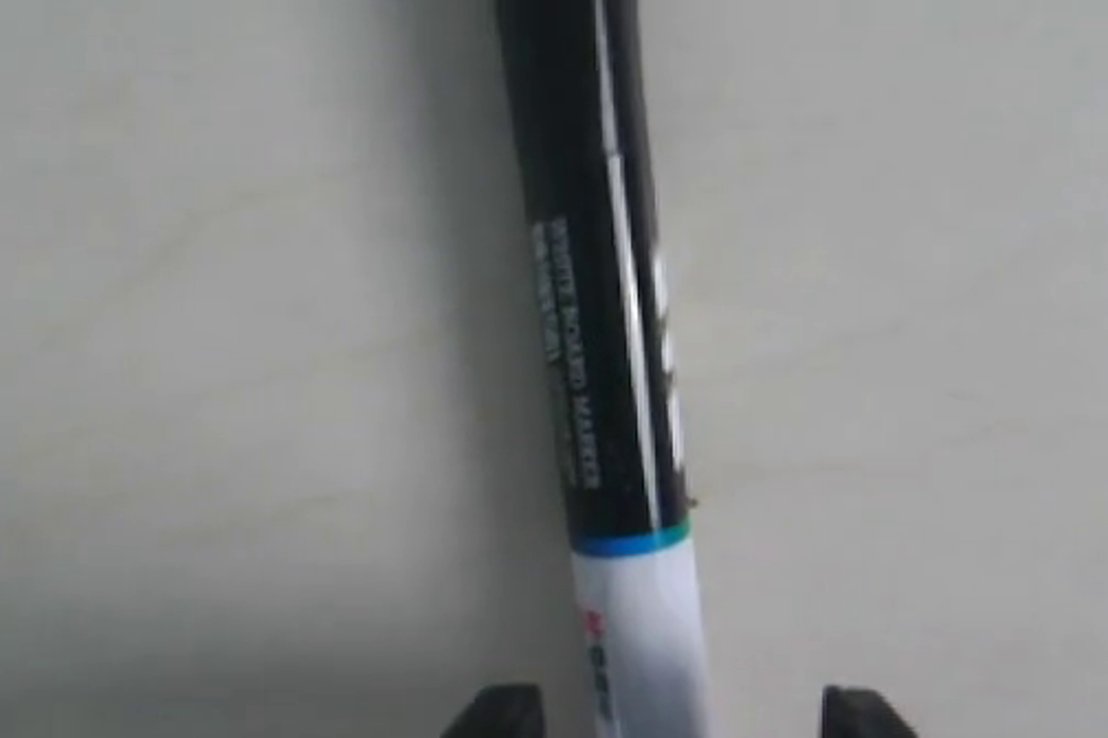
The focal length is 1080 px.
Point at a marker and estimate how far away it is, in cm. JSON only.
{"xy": [570, 49], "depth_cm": 10.5}
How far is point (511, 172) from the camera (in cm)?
12.4
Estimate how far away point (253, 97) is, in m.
0.12
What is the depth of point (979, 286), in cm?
12.9
